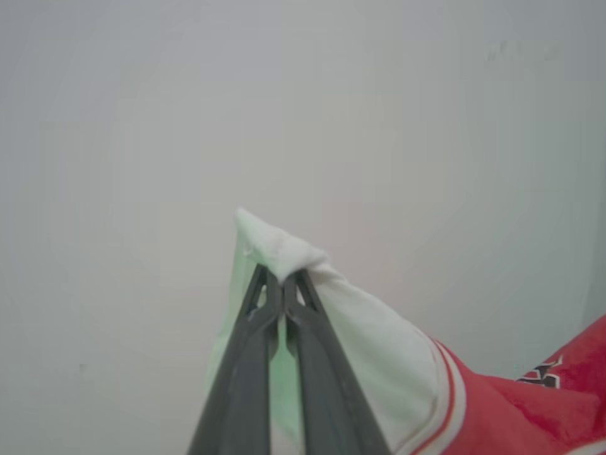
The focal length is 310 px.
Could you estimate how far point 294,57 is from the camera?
332 mm

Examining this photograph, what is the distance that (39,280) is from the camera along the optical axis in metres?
0.27

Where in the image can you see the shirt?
(382, 354)

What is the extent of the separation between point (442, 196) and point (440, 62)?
0.17 meters

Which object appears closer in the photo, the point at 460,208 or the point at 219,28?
the point at 219,28

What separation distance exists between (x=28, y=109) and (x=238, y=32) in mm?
221

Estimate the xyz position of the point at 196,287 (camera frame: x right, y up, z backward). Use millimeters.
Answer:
(-114, -64, -325)

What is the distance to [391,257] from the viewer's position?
1.336 ft

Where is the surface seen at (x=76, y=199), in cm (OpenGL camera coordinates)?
(-21.5, 2.6, -27.5)

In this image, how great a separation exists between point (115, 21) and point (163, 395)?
39.4 centimetres

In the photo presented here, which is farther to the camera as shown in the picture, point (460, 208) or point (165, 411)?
point (460, 208)

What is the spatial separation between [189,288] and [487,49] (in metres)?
0.51

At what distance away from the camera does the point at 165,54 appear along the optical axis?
28.8cm

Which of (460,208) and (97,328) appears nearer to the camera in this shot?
(97,328)

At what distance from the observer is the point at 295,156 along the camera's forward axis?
345mm

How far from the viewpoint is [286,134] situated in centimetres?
33.8

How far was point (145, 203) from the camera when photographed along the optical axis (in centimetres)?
29.7

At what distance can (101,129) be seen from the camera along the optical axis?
0.28 m
